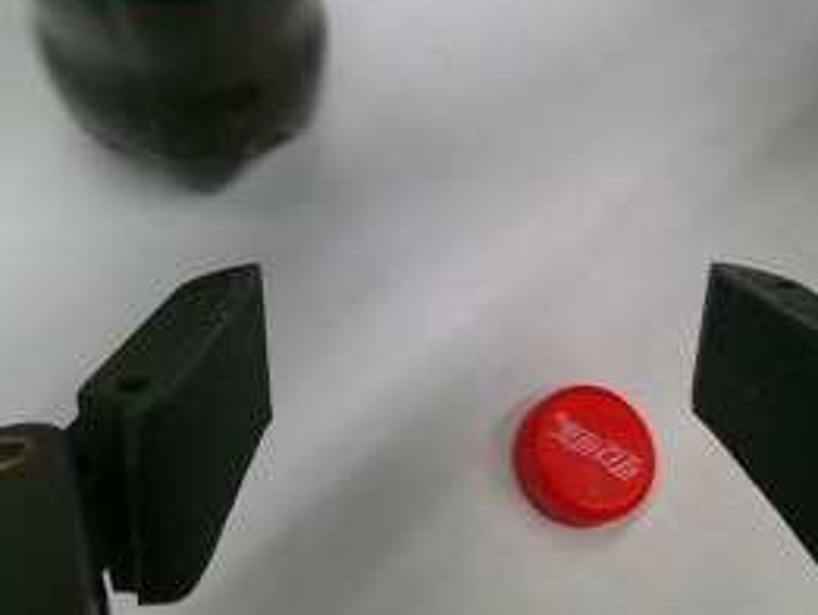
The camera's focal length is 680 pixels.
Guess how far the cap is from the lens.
14.9 cm.
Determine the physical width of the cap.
3.1 cm.
